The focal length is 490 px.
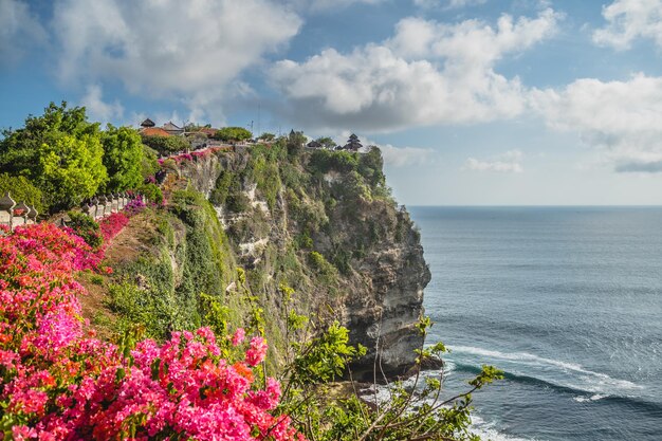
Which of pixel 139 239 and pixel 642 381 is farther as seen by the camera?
pixel 642 381

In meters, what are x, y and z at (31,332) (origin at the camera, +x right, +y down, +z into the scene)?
(-5.63, 2.10, 9.20)

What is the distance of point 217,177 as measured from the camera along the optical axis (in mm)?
57219

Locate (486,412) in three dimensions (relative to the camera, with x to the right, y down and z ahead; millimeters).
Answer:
(16688, 20592, 52469)

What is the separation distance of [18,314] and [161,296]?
1446 centimetres

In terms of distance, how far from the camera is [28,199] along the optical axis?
98.5ft

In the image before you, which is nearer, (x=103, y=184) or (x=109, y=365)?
(x=109, y=365)

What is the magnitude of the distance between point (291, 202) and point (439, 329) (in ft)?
107

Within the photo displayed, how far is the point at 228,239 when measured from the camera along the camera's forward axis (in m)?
55.0

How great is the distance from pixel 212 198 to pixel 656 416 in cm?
5113

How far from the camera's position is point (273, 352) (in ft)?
158

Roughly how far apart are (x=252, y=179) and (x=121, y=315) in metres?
43.1

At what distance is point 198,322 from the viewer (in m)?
28.2

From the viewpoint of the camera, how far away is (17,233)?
18.9m

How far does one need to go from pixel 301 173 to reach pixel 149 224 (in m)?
40.9

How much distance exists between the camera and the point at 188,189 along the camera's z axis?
4528cm

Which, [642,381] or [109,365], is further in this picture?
[642,381]

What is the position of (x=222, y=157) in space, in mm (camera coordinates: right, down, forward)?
(-13047, -7638, 59031)

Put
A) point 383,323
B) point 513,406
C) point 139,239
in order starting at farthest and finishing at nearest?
point 383,323, point 513,406, point 139,239

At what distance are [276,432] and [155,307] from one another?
14055 mm

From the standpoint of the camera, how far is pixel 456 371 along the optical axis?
63.3 m

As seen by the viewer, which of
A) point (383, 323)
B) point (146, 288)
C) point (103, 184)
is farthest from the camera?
point (383, 323)

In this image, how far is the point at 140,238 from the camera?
29.7m
